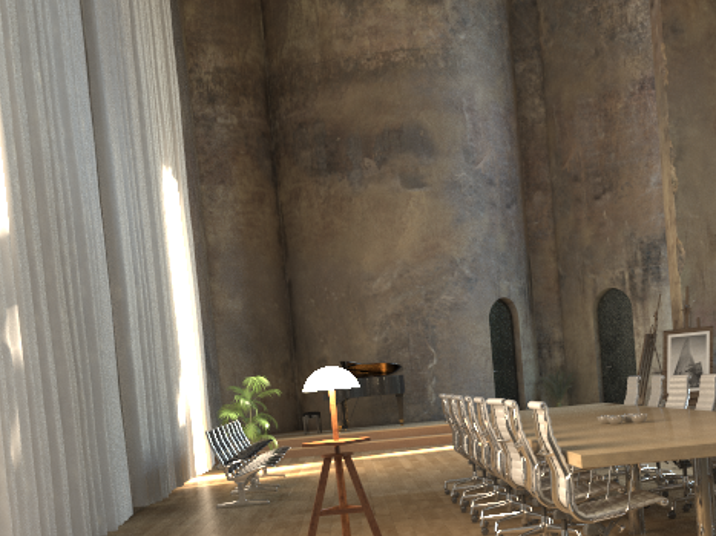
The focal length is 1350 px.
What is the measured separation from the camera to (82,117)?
43.1 feet

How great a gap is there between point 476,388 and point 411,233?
3.22 metres

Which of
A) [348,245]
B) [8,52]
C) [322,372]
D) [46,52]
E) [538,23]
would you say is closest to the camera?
[322,372]

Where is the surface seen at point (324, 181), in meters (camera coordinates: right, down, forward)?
(-0.65, -1.64, 26.79)

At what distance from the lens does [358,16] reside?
26621 mm

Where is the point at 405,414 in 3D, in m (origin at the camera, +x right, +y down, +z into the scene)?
(0.92, 2.82, 25.94)

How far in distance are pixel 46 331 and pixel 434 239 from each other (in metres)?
16.6

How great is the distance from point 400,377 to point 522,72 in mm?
7462

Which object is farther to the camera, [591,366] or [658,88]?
[591,366]

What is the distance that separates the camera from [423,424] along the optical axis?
79.9 feet

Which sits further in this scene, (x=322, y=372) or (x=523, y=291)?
(x=523, y=291)

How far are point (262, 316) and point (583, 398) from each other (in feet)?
22.0

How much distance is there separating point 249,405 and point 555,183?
1000 centimetres

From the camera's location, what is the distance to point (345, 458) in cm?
582

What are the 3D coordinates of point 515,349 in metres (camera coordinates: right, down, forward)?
(3.18, 1.65, 27.17)

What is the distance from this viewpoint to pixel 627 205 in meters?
26.7

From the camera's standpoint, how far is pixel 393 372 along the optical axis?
82.9ft

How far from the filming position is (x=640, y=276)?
26481mm

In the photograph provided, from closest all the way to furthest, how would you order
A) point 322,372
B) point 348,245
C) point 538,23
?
point 322,372 < point 348,245 < point 538,23

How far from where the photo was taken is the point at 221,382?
2618 cm

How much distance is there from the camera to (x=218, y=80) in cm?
2698

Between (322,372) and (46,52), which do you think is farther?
(46,52)

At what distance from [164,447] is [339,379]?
10480 millimetres
